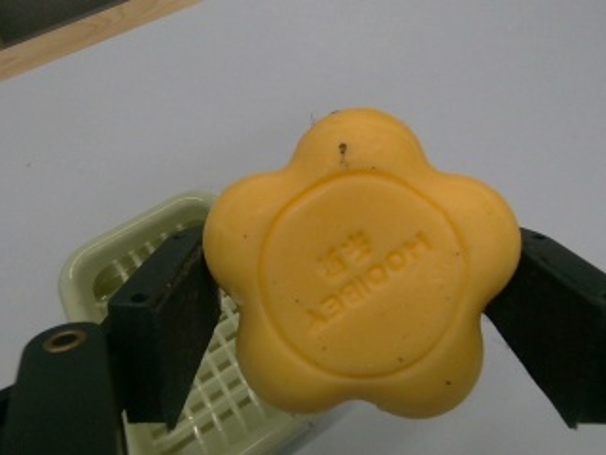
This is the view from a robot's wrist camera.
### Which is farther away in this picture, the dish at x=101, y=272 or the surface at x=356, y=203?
The dish at x=101, y=272

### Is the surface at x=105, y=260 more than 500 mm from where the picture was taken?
No

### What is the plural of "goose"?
Geese

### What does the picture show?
A gripper with dark jaws holds a yellow-orange flower-shaped soap above a white surface, with a pale green slotted tray below.

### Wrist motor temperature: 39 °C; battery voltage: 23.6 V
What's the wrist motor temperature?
The wrist motor temperature is 39 °C.

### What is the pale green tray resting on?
The tray is resting on a white surface.

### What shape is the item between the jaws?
It is shaped like a flower with five rounded petals.

